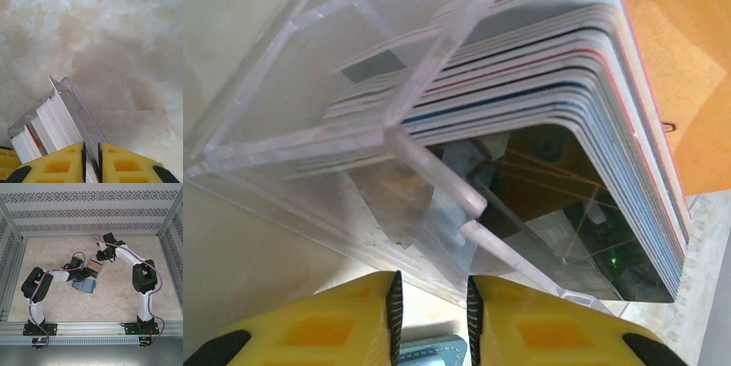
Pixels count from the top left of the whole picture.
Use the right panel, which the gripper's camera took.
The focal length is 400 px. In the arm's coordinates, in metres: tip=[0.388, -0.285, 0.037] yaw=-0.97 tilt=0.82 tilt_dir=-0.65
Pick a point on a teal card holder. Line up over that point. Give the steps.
Teal card holder: pixel (433, 360)
Going straight down, the gripper lands at: (392, 265)
Error right in the picture ~ 0.012 m
Error up in the picture ~ -0.035 m
Picture right, in the arm's axes = (cos(yaw), sin(yaw)) = (cos(-0.97), sin(-0.97)) = (0.565, -0.825)
Picture up, in the arm's axes = (-sin(yaw), cos(yaw)) = (0.825, 0.565)
Move = error right * picture right + error up * picture up = 0.012 * (0.565, -0.825) + (-0.035) * (0.825, 0.565) = (-0.022, -0.030) m
Target = tip + move = (0.388, -0.285) + (-0.022, -0.030) = (0.366, -0.315) m
Length of the move = sqrt((-0.022)**2 + (-0.030)**2) = 0.037 m
Lined up before moving (within 0.02 m)? 0.037 >= 0.02, so no
